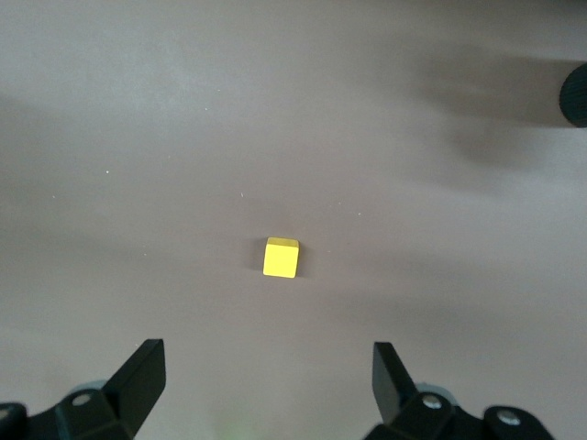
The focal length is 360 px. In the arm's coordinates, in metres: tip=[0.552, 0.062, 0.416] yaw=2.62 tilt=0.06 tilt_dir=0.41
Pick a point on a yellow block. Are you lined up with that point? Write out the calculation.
Yellow block: pixel (282, 251)
Where the gripper would land: (295, 216)
Error right in the image ≈ -0.019 m
Error up in the image ≈ -0.045 m
Image right, in the arm's axes = (cos(yaw), sin(yaw)) = (cos(2.62), sin(2.62)) = (-0.867, 0.498)
Image up, in the arm's axes = (-sin(yaw), cos(yaw)) = (-0.498, -0.867)
Move = error right × image right + error up × image up = -0.019 × (-0.867, 0.498) + (-0.045) × (-0.498, -0.867) = (0.039, 0.030) m
Target = tip + move = (0.552, 0.062) + (0.039, 0.030) = (0.591, 0.092) m
Distance to move = √(0.039² + 0.030²) = 0.049 m
Lined up (within 0.02 m)? 0.049 ≥ 0.02, so no
